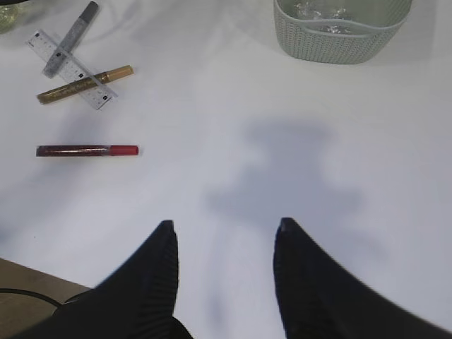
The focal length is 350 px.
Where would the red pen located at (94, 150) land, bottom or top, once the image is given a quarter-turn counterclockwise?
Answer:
bottom
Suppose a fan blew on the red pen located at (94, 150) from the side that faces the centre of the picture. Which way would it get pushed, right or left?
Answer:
left
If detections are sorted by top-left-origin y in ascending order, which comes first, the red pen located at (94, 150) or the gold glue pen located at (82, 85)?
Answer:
the gold glue pen
